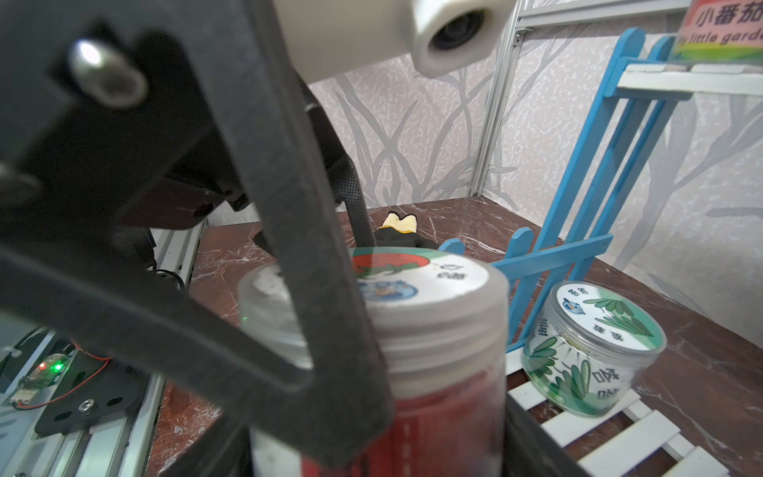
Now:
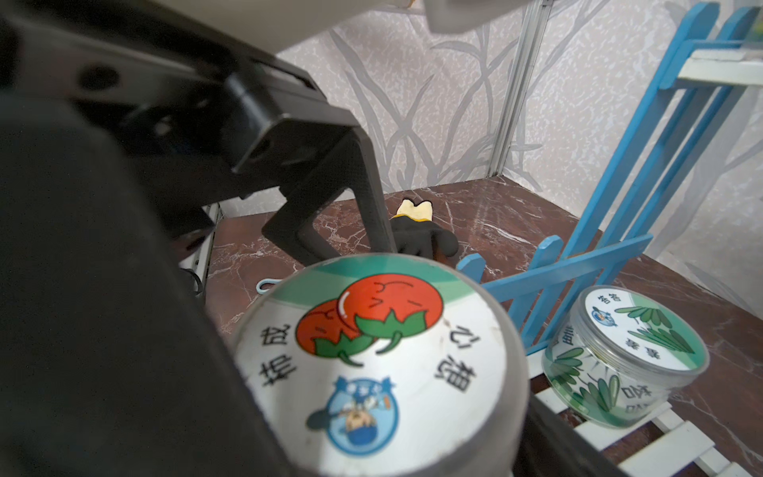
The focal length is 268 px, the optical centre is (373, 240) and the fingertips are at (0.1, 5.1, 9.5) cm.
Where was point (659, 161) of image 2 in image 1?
[611, 164]
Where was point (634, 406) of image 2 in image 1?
[604, 391]
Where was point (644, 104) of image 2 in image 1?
[594, 110]
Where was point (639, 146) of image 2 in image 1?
[592, 148]
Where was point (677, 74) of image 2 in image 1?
[617, 84]
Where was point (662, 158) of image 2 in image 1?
[613, 162]
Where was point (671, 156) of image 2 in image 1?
[621, 159]
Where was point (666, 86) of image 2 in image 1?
[609, 94]
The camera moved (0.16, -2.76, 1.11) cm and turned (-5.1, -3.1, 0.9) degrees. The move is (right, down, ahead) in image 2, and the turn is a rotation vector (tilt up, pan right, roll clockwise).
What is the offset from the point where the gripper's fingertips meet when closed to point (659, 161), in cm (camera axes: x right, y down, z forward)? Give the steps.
Match in image 1: (611, 164)
Lens distortion: small
Corrected for the turn = (611, 164) rotated by (5.1, 3.1, -0.9) degrees = (645, 128)
Disparity in y = 128 − 161 = -33 px
Pixels from centre = 128 − 240 = -112 px
Depth = (focal length × move down − pixels from centre × move ahead) / disparity = (268 × (-2.76) − (-112) × 1.11) / (-33) = (-739.68 − (-124.32)) / (-33) = -615.36 / (-33) = 18.6 cm
Right of the camera ≈ 19.9 cm
Down from the camera ≈ -5.1 cm
From the fingertips = (right, down, depth) − fingertips = (19.9, -5.1, 18.6) − (0.1, 5.1, 9.5) = (19.8, -10.2, 9.1) cm
If I closed now, would that point be between the fingertips? no
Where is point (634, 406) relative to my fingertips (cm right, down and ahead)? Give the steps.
Match in image 1: (604, 391)
Lens distortion: small
Corrected for the turn = (604, 391) rotated by (5.1, 3.1, -0.9) degrees = (621, 364)
Disparity in y = 364 − 406 = -42 px
Pixels from centre = 364 − 240 = 124 px
Depth = (focal length × move down − pixels from centre × move ahead) / disparity = (268 × (-2.76) − 124 × 1.11) / (-42) = (-739.68 − 137.64) / (-42) = -877.32 / (-42) = 20.9 cm
Right of the camera ≈ 20.4 cm
Down from the camera ≈ 12.0 cm
From the fingertips = (right, down, depth) − fingertips = (20.4, 12.0, 20.9) − (0.1, 5.1, 9.5) = (20.3, 6.9, 11.4) cm
If I closed now, would that point be between the fingertips? no
